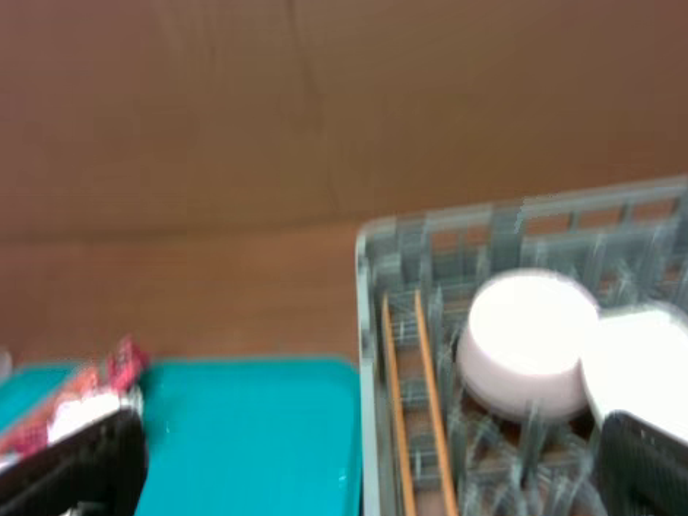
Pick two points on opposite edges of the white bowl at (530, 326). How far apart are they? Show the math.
Physical span ≈ 12.0 cm
Edges: (515, 418), (537, 269)
Apparent span = √((537 − 515)² + (418 − 269)²) = 151 px
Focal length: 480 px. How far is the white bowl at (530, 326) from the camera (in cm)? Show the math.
Depth = focal length × physical span / apparent span = 480 × 12.0 / 151 = 38.1 cm
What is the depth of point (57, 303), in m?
0.62
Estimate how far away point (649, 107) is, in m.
0.53
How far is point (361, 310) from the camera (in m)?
0.38
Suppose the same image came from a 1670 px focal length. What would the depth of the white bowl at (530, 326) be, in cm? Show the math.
Depth = focal length × physical span / apparent span = 1670 × 12.0 / 151 = 132.7 cm
